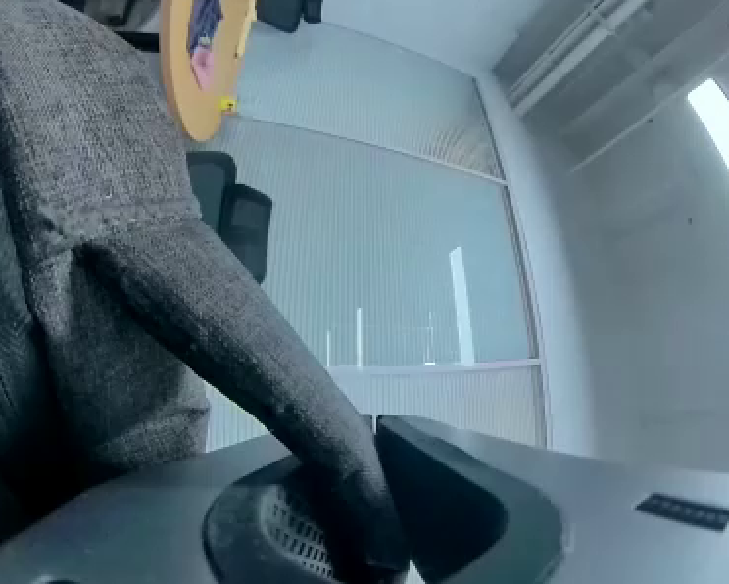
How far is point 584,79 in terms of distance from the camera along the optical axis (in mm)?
1773

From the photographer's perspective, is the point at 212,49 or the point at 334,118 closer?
the point at 212,49

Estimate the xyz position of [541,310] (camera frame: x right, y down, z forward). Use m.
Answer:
(1.002, 0.117, 1.524)

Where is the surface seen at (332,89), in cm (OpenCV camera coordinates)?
(-18.0, -108.6, 137.5)

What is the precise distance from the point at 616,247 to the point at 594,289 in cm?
52.4

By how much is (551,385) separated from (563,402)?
0.494ft

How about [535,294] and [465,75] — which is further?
[465,75]

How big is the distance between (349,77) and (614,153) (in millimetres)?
2210

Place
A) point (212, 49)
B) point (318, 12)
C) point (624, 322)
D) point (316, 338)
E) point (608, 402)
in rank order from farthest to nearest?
point (624, 322) > point (608, 402) > point (318, 12) > point (316, 338) > point (212, 49)

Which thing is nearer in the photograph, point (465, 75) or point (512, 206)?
point (512, 206)

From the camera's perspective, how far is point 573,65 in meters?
1.439

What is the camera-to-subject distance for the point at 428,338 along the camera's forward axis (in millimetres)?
1256

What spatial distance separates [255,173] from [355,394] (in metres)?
0.975

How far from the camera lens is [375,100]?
146.1 centimetres

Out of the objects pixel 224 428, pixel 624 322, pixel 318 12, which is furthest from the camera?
pixel 624 322

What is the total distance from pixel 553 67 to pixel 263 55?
1.976 meters

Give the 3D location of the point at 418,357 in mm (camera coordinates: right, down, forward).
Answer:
(224, 277, 1216)

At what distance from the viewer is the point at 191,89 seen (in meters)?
0.608

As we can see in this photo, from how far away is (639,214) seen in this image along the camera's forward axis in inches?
66.34

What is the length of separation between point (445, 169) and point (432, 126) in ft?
1.030

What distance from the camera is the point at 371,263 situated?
4.069ft

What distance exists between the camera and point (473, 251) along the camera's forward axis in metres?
1.463

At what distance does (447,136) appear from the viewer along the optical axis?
1605 mm
